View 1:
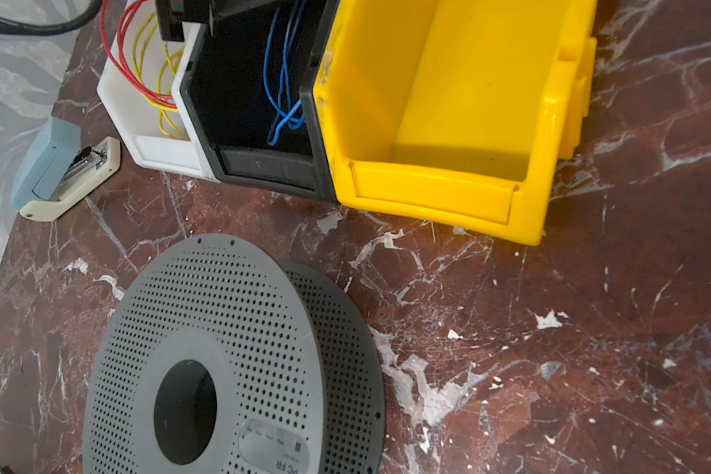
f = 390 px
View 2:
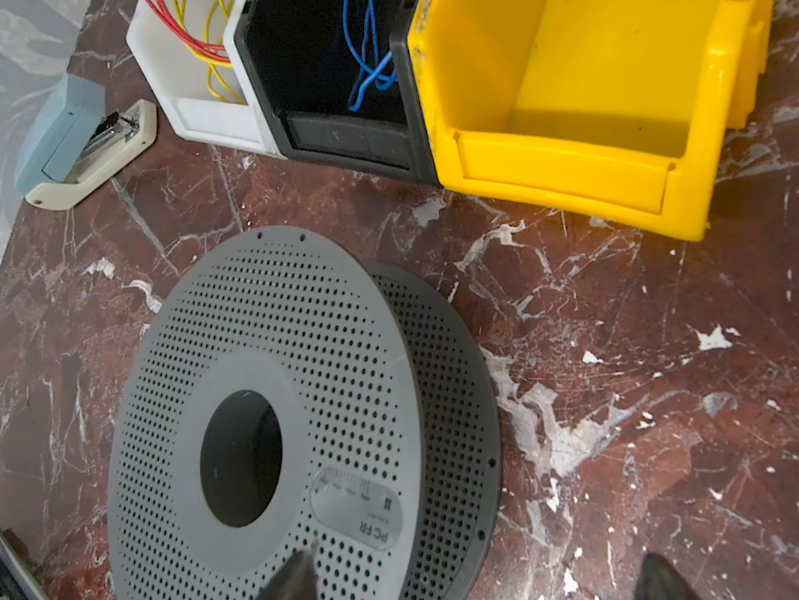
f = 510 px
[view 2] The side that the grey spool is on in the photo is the left.
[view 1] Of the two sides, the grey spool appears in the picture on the left.
